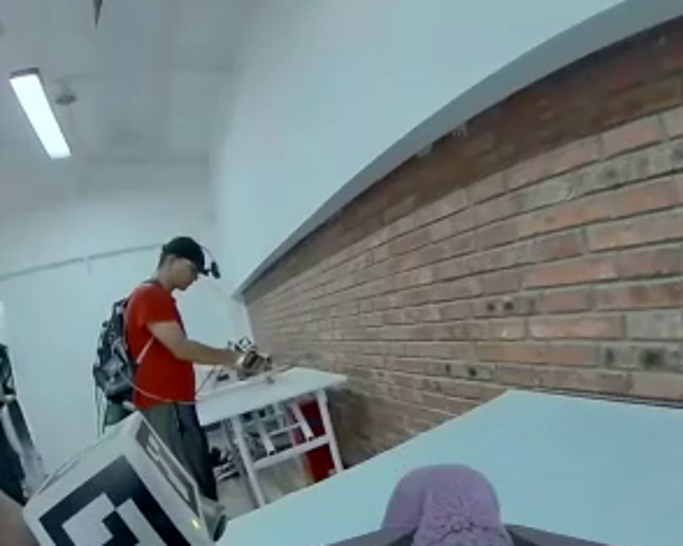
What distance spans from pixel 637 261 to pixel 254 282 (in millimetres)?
3043

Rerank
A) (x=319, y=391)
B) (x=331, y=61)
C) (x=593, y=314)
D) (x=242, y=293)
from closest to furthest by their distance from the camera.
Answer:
(x=593, y=314)
(x=331, y=61)
(x=319, y=391)
(x=242, y=293)

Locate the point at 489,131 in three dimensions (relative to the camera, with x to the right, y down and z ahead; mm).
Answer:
(328, -354, 789)

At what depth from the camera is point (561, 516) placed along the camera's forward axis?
26.5 cm

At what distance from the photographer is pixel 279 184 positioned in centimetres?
180.6

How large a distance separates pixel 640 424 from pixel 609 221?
14.80 inches

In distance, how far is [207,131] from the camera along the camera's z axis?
12.187ft

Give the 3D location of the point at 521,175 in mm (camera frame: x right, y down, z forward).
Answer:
(378, -232, 712)

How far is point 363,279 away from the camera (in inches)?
56.69

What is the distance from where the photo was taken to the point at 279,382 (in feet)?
5.476

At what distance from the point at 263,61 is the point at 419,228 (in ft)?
5.022

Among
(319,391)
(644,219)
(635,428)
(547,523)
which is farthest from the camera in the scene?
(319,391)

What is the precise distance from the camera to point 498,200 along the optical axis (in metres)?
0.778

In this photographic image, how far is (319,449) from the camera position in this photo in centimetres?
154.7

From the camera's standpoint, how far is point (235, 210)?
283.9 cm

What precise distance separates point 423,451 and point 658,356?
1.530 feet

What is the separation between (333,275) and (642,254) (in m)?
1.362

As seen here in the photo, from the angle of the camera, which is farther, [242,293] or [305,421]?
[242,293]

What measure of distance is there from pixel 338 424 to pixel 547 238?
168.1cm

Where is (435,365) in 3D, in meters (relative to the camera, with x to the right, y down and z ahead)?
(0.287, 0.289, 1.052)

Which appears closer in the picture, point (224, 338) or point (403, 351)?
point (403, 351)

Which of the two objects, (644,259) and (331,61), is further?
(331,61)

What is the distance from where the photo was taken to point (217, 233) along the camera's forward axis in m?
3.963
